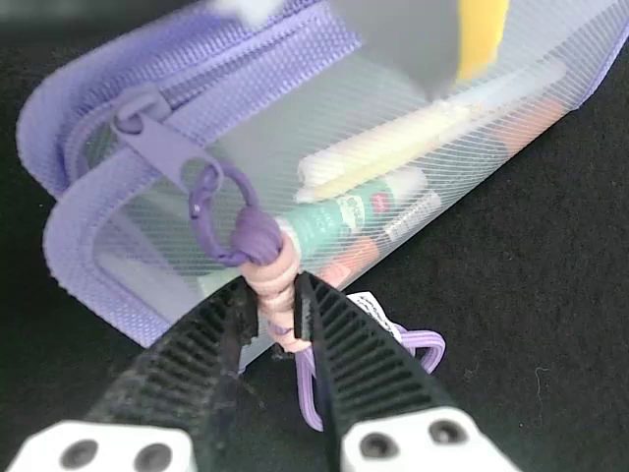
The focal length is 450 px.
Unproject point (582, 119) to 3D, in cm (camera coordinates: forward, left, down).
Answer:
(26.0, -15.9, -6.5)

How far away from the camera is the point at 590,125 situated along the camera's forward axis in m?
0.260

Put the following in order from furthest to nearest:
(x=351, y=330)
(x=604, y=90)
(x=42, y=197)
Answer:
(x=604, y=90), (x=42, y=197), (x=351, y=330)

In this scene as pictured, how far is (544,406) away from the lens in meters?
0.243

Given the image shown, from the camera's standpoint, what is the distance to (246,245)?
12.2 cm

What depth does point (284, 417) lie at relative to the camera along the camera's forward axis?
225 mm

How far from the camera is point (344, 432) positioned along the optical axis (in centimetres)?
8.3

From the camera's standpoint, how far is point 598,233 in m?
0.257

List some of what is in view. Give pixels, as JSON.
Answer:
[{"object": "pull cord", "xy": [267, 266]}]

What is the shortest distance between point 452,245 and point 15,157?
0.690 ft

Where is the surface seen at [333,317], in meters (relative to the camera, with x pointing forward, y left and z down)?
(0.118, -0.007, 0.023)

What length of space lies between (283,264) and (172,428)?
0.055m

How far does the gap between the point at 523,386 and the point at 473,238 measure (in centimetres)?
8.4

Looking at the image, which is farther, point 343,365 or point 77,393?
point 77,393

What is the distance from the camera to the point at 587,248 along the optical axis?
10.02 inches

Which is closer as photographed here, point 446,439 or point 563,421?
point 446,439

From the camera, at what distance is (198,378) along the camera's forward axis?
97 millimetres

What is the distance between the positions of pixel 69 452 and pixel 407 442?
58mm
